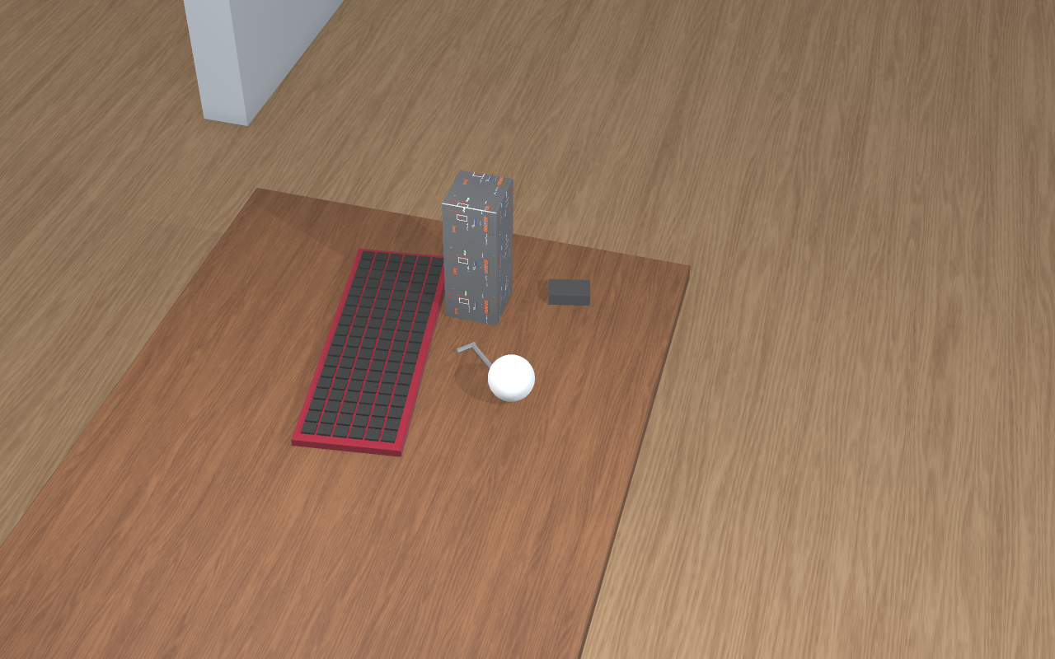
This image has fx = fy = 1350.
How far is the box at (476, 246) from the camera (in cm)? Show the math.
Physical size ≈ 19.5 cm
Endpoints: (476, 321), (477, 173)
Size in the image = sqrt((477 - 476)^2 + (321 - 173)^2) = 148 px
Distance = focal length * physical size / size in the image = 1350 * 19.5 / 148 = 177.9 cm
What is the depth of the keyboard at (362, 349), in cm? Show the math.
Physical size ≈ 13.0 cm
Endpoints: (326, 340), (424, 366)
Size in the image = sqrt((424 - 326)^2 + (366 - 340)^2) = 101 px
Distance = focal length * physical size / size in the image = 1350 * 13.0 / 101 = 173.8 cm
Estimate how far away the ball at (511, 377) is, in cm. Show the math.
Physical size ≈ 5.5 cm
Endpoints: (494, 394), (527, 362)
Size in the image = sqrt((527 - 494)^2 + (394 - 362)^2) = 46 px
Distance = focal length * physical size / size in the image = 1350 * 5.5 / 46 = 161.4 cm
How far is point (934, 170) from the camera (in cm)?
307.2
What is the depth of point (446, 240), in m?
1.668
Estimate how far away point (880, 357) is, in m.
2.607
